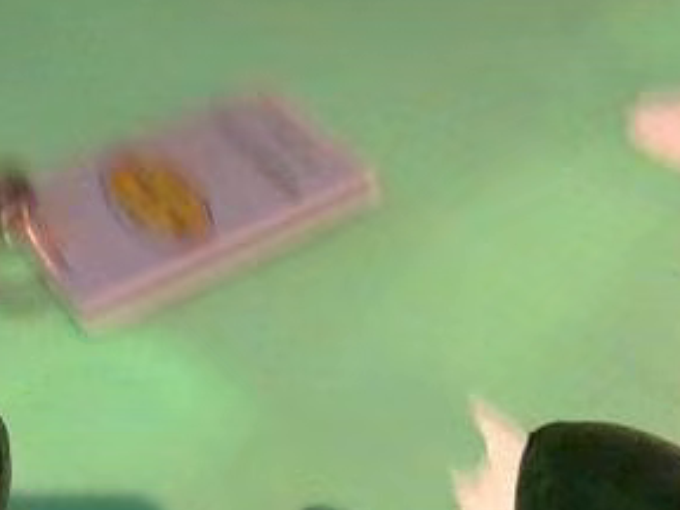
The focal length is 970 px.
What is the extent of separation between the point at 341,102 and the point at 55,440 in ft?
0.413

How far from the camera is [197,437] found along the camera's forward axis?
0.646 feet

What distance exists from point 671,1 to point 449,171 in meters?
0.109

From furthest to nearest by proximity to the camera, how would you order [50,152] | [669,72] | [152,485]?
[669,72] > [50,152] > [152,485]

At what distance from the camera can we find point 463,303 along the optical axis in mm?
231

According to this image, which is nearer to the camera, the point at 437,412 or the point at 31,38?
the point at 437,412

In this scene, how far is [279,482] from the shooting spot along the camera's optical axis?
19.3 cm

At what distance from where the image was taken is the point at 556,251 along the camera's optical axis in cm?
24.7

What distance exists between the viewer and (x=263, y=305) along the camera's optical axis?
0.222m

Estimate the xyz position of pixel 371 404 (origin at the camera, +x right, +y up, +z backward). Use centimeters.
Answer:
(0.7, -3.3, -20.9)

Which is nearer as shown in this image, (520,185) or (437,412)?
(437,412)

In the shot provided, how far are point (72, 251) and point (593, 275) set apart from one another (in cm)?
12.5

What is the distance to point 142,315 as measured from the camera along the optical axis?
214 millimetres

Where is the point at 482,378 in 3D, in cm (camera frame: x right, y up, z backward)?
(3.1, -2.8, -21.8)

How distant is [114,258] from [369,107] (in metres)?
0.086

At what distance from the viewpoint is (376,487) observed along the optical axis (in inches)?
7.73

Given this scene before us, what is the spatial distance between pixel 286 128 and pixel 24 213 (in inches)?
2.87

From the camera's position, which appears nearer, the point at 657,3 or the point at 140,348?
the point at 140,348

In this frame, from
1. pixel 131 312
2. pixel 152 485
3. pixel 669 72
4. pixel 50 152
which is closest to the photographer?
pixel 152 485

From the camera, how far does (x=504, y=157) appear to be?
0.869ft

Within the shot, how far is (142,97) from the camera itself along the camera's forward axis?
0.852 feet

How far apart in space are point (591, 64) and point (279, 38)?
8.9 cm

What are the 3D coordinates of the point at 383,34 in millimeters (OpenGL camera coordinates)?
(12, 63, -291)
